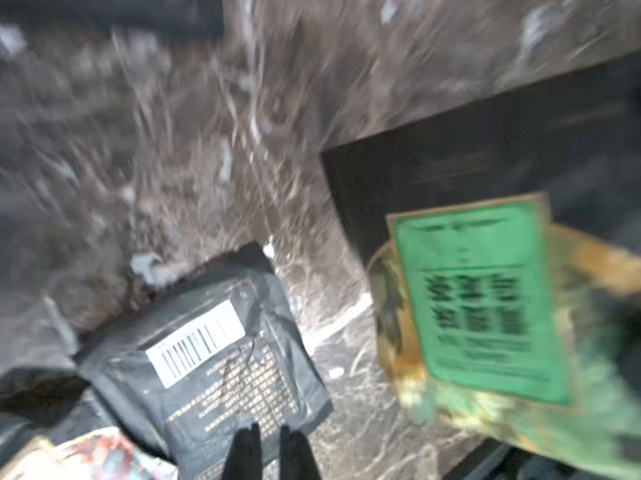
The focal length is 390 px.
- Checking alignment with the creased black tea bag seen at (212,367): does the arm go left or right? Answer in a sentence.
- In the photo, the creased black tea bag seen at (212,367) is found to the left of the gripper.
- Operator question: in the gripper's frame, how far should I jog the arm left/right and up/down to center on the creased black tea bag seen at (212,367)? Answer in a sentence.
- It's 29 mm left and 31 mm down in the gripper's frame.
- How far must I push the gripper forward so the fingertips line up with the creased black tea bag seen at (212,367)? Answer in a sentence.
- The creased black tea bag seen at (212,367) lies ahead of the gripper tips, along the gripper axis, by 56 mm.
